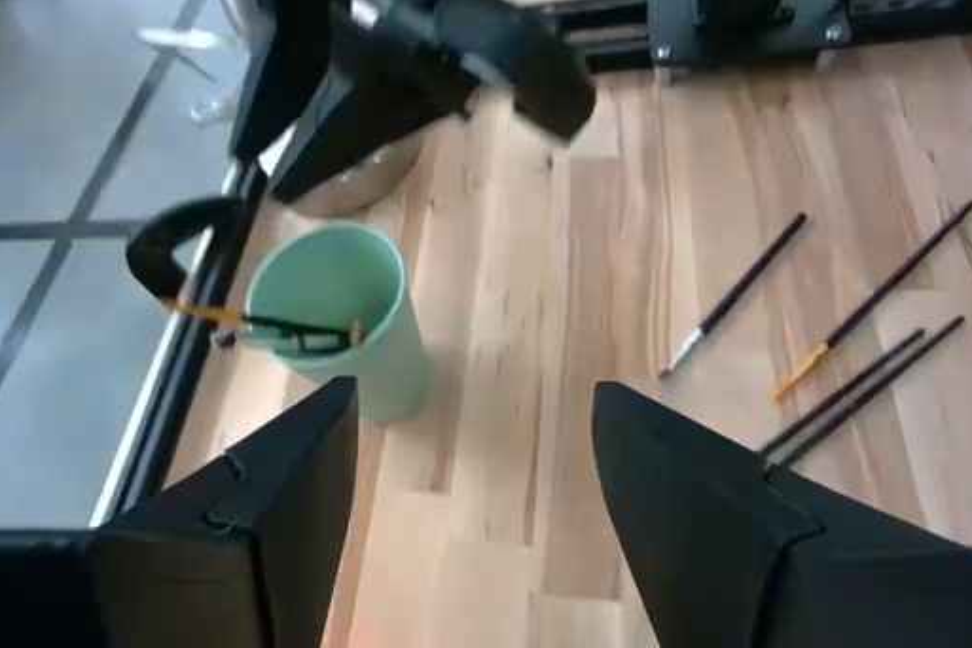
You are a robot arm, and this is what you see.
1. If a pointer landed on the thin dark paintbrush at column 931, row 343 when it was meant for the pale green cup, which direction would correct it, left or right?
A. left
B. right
A. left
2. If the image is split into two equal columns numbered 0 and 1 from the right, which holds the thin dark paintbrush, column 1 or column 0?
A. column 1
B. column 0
B. column 0
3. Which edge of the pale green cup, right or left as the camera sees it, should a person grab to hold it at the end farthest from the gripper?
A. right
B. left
B. left
